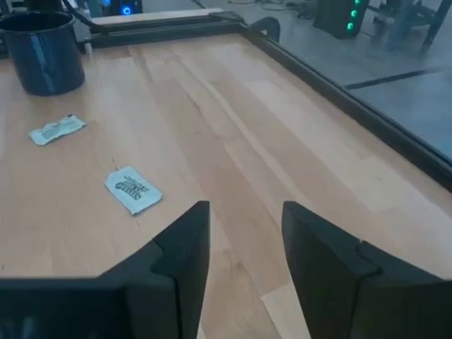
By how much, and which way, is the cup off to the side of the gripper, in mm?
left: 244 millimetres
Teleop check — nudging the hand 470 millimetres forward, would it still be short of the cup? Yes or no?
no
